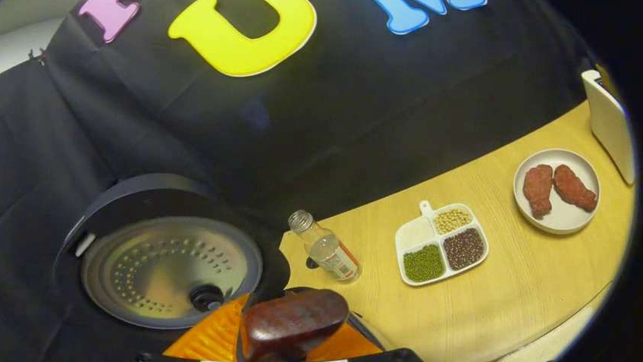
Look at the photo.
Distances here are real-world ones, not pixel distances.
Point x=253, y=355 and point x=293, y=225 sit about 12.6in from each other.
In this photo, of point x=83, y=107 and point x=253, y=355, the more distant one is point x=83, y=107.
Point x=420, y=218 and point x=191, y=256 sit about 16.9in from each other.
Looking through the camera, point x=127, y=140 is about 20.6in away.
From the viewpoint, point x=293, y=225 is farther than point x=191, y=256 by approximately 7.5in.
